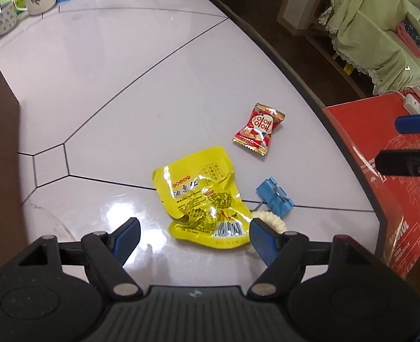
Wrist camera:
how far away is the table at (136, 89) from the camera in this shot
Options: 60.5 cm | 29.0 cm
29.0 cm
I want the one farther from the camera, pixel (220, 40) or the yellow packet at (201, 196).
Options: the yellow packet at (201, 196) | pixel (220, 40)
pixel (220, 40)
Please report how much more distance separates the camera from pixel (225, 109) than from pixel (91, 230).
Options: 9.1 cm | 16.1 cm
9.1 cm
Please report the distance between the lens and pixel (210, 104).
Options: 15.0 cm | 7.6 cm | 29.7 cm | 58.5 cm
29.7 cm
Tell me the distance from the viewpoint to pixel (59, 204).
Options: 21.0 cm | 44.3 cm
21.0 cm
Could you estimate how far pixel (357, 231) is from the camera?
Options: 25.3 cm | 11.9 cm | 53.7 cm
25.3 cm
Tell me the distance from the viewpoint to pixel (32, 220).
Options: 35.6 cm | 19.5 cm
19.5 cm
